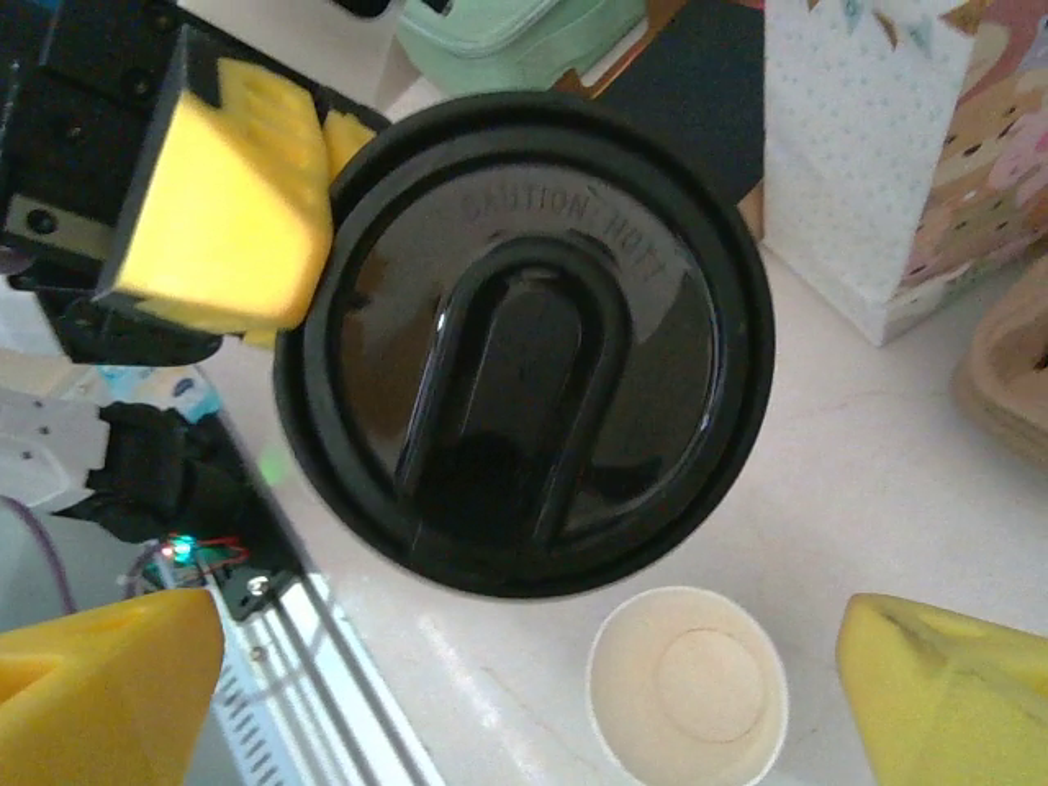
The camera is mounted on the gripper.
**Question:** If the cup and the lid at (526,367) were both pushed leftward across the camera's view, which of the lid or the cup would be in the lead?
**Answer:** The lid.

**Question:** Which of the cup or the lid leaves more empty space between itself and the bottom of the image?
**Answer:** The lid.

**Question:** Which half of the picture would contain the cup, left or right, after a flip that keeps the left and right edges where they are?
**Answer:** Right.

